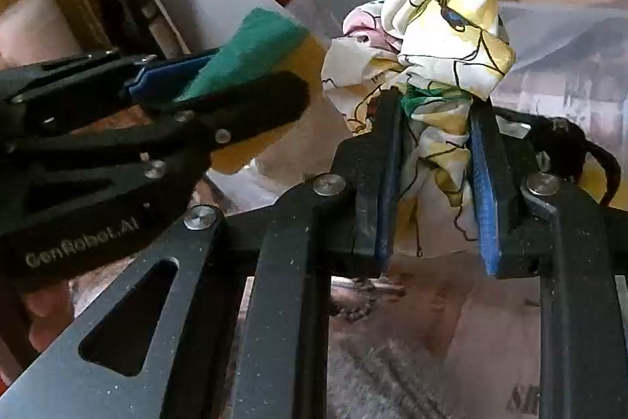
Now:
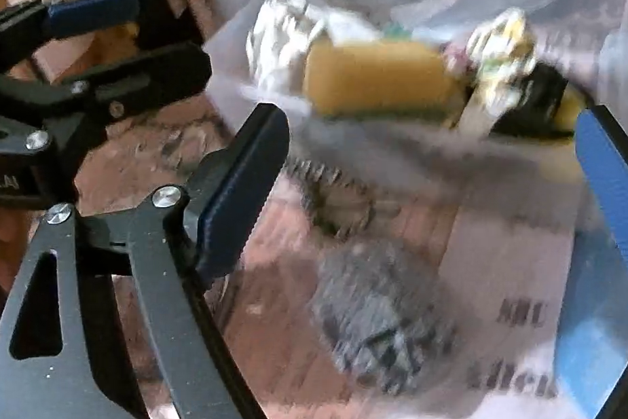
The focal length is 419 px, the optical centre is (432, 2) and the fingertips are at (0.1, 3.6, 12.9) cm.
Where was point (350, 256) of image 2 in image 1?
[350, 345]
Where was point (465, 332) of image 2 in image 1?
out of view
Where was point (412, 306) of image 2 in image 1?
[415, 405]
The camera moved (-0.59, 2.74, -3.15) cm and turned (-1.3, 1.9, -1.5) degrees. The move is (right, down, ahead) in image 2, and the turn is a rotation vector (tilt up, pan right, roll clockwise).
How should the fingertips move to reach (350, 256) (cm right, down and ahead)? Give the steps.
In image 1: (350, 345)
Lens distortion: too large to triangulate
Depth by eye ≈ 16.6 cm
Right of the camera ≈ -3.8 cm
Down from the camera ≈ 11.8 cm
From the fingertips = (right, down, depth) - fingertips = (-3.8, 11.8, 16.6) - (0.1, 3.6, 12.9) = (-3.9, 8.2, 3.7) cm
Between the fingers? no
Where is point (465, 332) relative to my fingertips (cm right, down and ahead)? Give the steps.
In image 1: out of view, so can't triangulate
Depth by eye ≈ 14.7 cm
Right of the camera ≈ 1.5 cm
Down from the camera ≈ 15.1 cm
From the fingertips = (right, down, depth) - fingertips = (1.5, 15.1, 14.7) - (0.1, 3.6, 12.9) = (1.4, 11.5, 1.8) cm
Between the fingers? no
